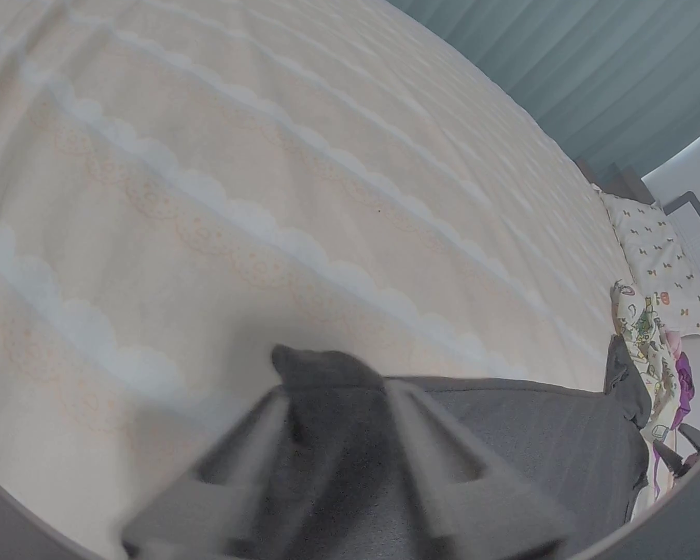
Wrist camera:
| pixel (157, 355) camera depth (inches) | 3.1 |
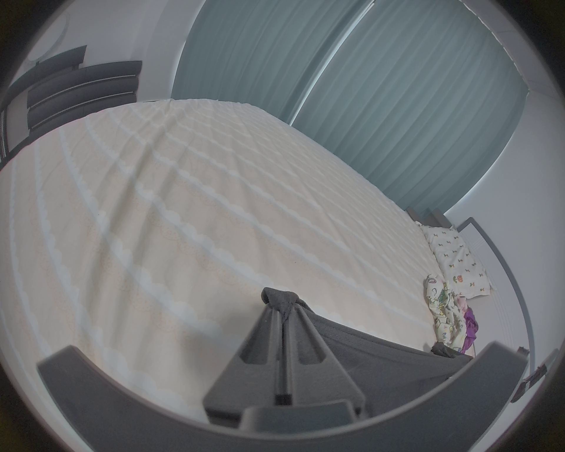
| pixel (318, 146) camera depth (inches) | 33.8 |
